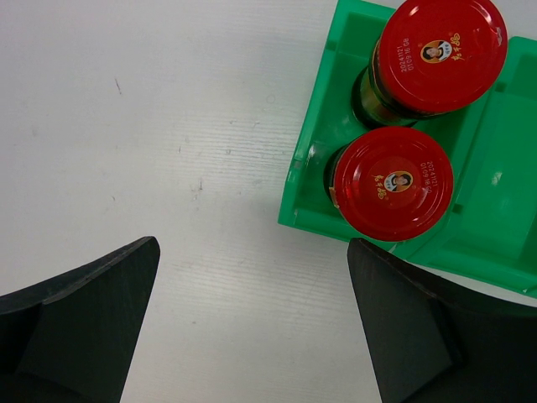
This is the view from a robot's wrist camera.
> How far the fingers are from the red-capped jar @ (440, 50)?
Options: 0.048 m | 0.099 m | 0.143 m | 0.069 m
0.143 m
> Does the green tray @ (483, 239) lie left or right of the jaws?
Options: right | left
right
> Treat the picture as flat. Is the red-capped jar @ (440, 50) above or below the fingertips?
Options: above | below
above
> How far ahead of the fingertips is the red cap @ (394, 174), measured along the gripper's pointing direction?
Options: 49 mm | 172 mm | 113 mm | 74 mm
49 mm
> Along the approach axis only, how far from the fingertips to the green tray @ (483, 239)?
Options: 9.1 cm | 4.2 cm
9.1 cm
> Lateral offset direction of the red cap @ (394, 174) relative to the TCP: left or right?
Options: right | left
right
